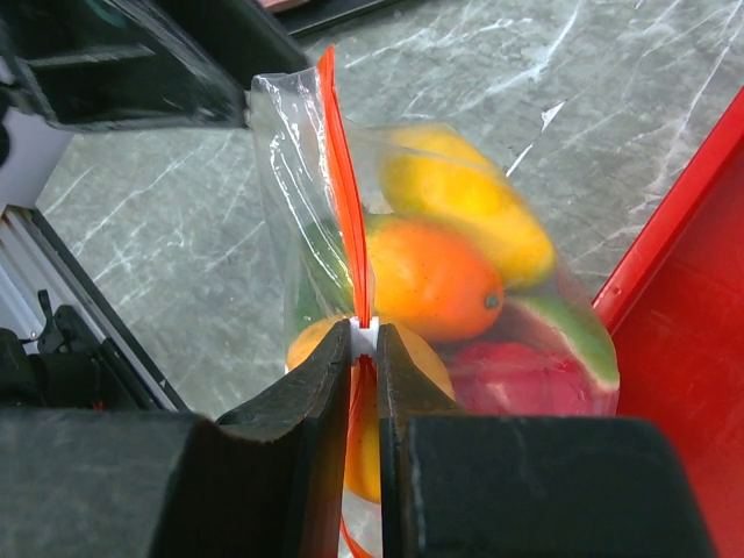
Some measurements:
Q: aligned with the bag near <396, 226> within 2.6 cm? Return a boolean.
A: true
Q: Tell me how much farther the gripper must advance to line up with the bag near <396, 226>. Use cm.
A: 5.8
